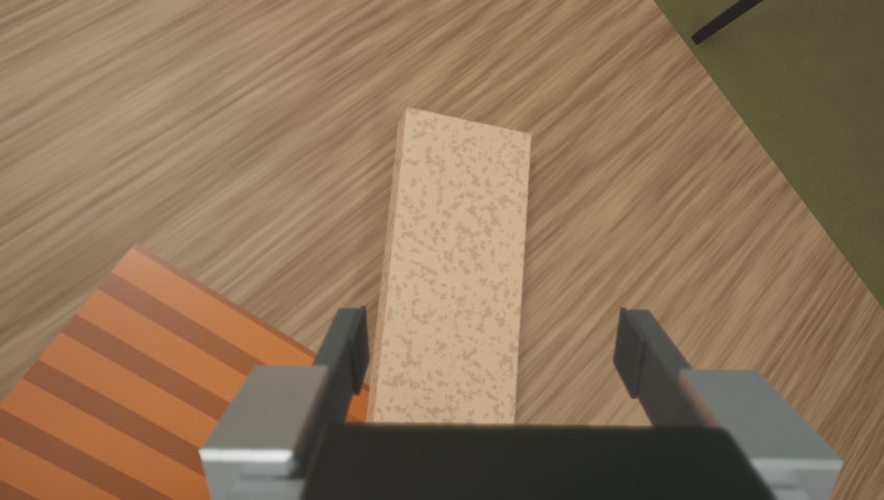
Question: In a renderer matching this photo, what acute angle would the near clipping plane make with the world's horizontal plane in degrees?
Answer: 19 deg

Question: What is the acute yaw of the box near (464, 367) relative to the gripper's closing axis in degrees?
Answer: 85 deg

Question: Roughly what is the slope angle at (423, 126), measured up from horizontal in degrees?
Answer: 0 deg

